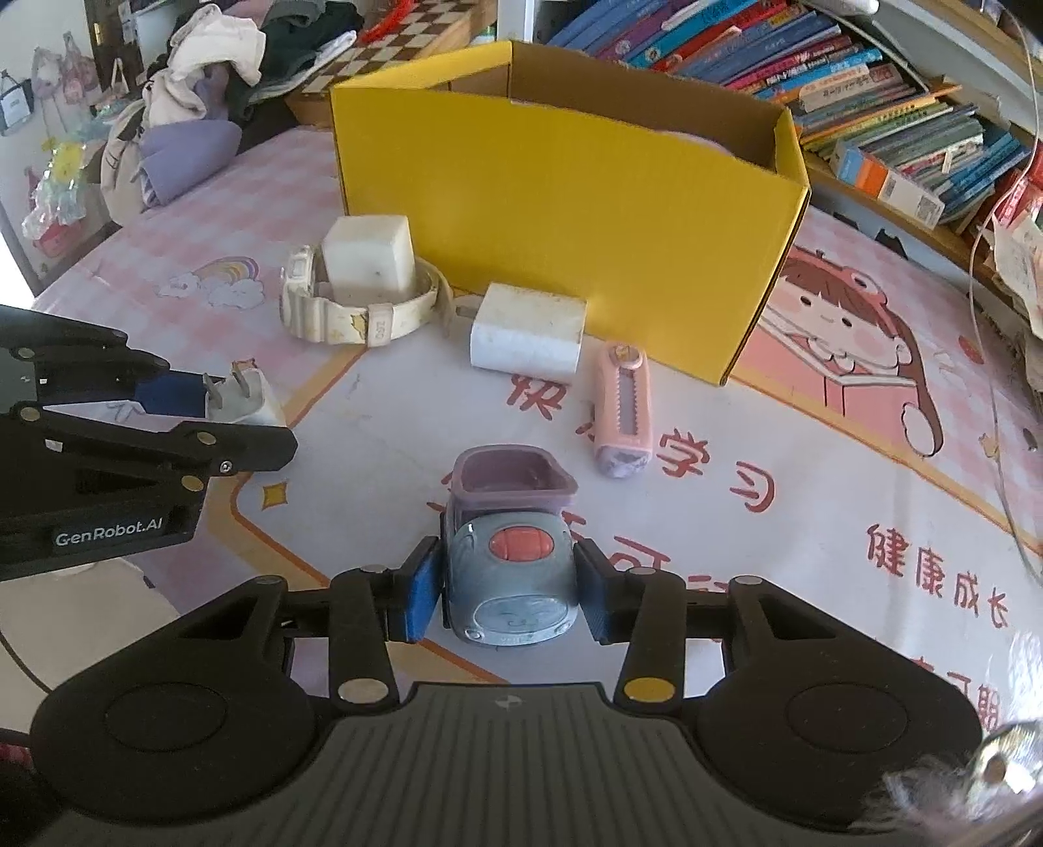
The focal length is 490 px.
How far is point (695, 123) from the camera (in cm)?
30.0
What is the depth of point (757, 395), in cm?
23.7
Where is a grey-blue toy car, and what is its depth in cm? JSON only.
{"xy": [509, 574], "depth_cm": 11.7}
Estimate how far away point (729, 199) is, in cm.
16.2
